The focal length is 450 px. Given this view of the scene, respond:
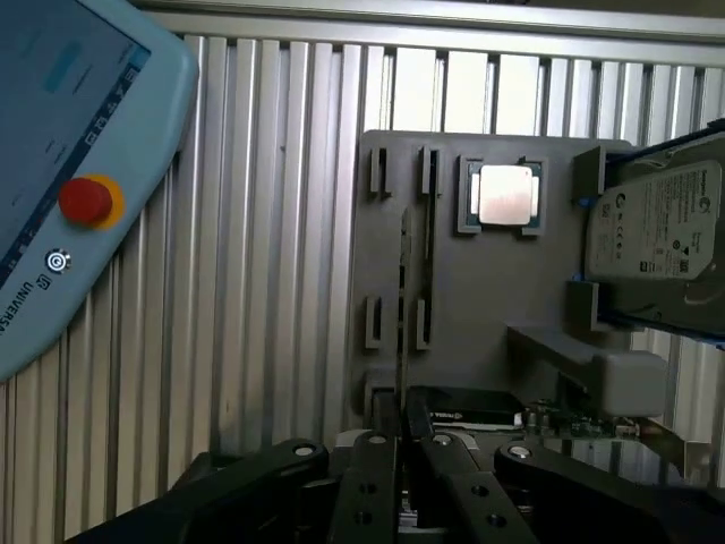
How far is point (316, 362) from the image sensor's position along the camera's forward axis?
1.127 feet

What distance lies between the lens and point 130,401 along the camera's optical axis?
0.342m

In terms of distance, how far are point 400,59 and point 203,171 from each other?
173 millimetres

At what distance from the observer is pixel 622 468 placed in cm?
35.2

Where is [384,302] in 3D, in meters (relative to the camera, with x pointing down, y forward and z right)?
(0.019, 0.336, 0.017)

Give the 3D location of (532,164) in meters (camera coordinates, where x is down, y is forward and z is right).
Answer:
(-0.082, 0.325, 0.125)

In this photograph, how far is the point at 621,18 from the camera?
0.338 m

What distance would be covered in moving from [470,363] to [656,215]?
0.518ft

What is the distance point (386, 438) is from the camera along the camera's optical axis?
113mm

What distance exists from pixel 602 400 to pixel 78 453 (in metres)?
0.368

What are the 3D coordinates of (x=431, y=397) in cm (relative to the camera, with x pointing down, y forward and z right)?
(7.9, 29.3, 4.6)

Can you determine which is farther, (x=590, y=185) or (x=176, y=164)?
(x=176, y=164)

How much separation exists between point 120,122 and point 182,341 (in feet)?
0.532

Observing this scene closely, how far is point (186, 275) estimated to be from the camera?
340mm

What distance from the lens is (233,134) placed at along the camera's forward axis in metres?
0.338

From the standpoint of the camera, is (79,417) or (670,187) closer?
(670,187)

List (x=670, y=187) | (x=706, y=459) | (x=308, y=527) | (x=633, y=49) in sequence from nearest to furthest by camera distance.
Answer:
(x=308, y=527)
(x=706, y=459)
(x=670, y=187)
(x=633, y=49)

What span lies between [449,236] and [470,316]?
6.3 cm

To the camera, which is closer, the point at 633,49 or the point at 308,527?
the point at 308,527

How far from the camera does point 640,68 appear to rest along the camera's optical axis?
340mm

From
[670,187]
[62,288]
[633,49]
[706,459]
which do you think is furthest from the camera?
[633,49]

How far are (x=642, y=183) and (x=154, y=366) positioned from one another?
1.186ft

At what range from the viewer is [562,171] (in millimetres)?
334
